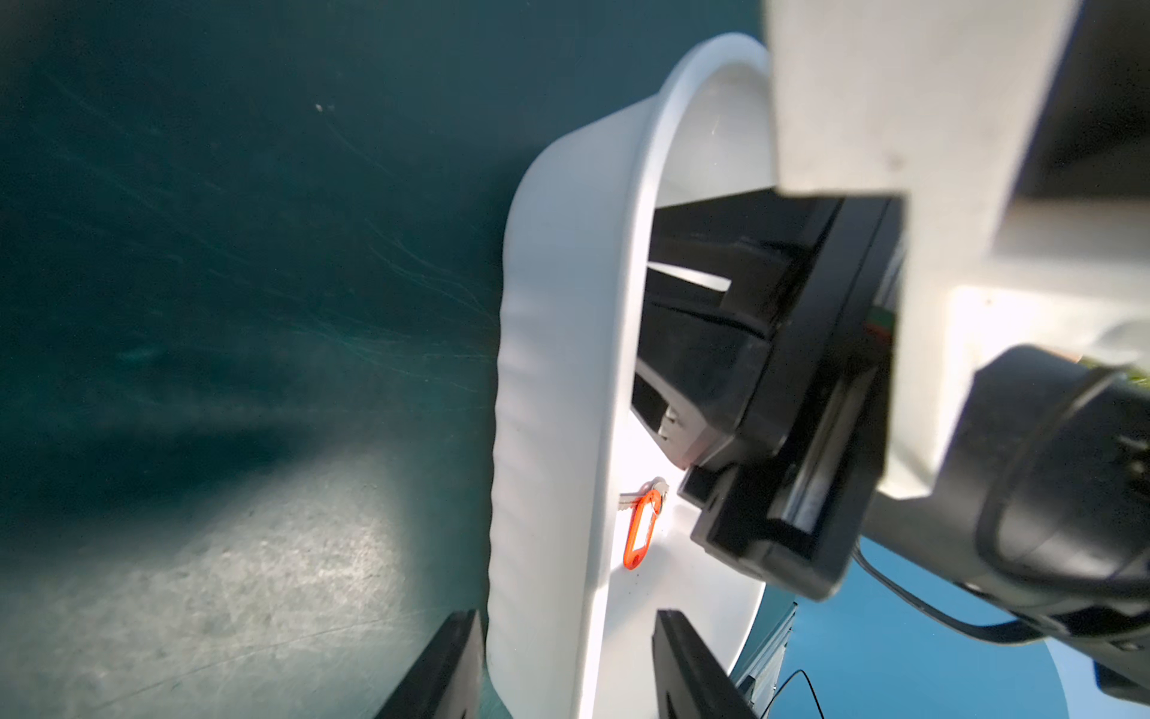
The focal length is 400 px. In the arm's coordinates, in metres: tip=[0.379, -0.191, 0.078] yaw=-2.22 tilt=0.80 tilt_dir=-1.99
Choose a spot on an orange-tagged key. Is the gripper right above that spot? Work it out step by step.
Orange-tagged key: at (644, 513)
Where the gripper would land: (569, 604)
Error right in the image: about 0.118 m
Error up in the image: about -0.063 m, ignoring height (the point only appears above the landing spot because of the viewpoint)
Image right, in the arm's axes = (cos(yaw), sin(yaw)) = (cos(-2.22), sin(-2.22)) = (-0.605, -0.797)
Image up, in the arm's axes = (-sin(yaw), cos(yaw)) = (0.797, -0.605)
Move = error right * image right + error up * image up = 0.118 * (-0.605, -0.797) + (-0.063) * (0.797, -0.605) = (-0.122, -0.056) m
Target = tip + move = (0.379, -0.191) + (-0.122, -0.056) = (0.257, -0.247) m
Distance to move = sqrt((-0.122)^2 + (-0.056)^2) = 0.134 m
Lined up (within 0.02 m)? 0.134 >= 0.02, so no
